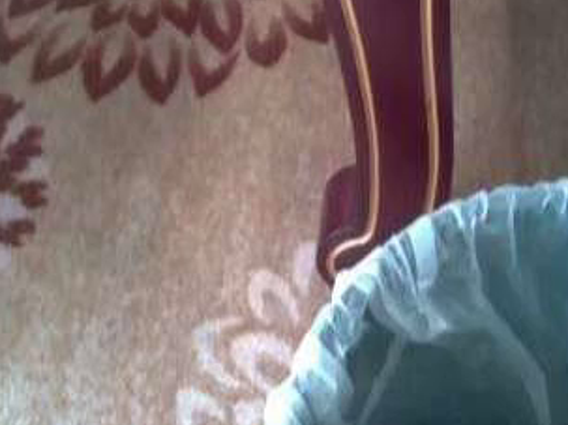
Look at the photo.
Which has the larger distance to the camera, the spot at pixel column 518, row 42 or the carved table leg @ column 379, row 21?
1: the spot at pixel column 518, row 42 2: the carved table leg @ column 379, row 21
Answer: 1
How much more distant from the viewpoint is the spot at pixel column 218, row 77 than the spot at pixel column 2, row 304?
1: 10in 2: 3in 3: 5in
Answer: 3
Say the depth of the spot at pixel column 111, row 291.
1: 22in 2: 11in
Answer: 1
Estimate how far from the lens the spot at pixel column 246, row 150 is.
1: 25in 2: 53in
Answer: 1
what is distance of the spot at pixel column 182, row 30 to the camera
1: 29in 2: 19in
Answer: 1
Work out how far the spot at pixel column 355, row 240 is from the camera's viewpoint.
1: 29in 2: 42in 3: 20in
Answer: 3
